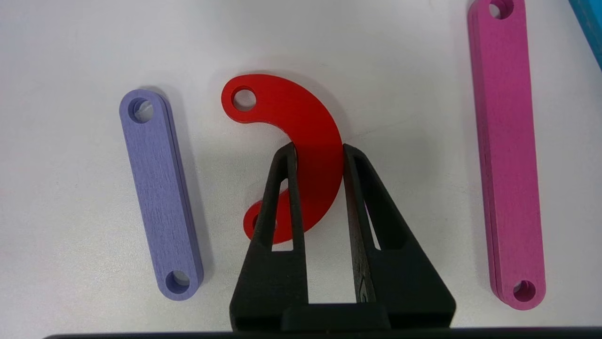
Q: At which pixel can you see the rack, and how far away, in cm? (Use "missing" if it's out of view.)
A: missing
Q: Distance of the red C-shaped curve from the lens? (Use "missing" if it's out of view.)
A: 11.5 cm.
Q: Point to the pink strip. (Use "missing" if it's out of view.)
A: column 508, row 156
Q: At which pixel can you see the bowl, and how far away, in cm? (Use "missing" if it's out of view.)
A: missing
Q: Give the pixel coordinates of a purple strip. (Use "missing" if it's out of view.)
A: column 160, row 193
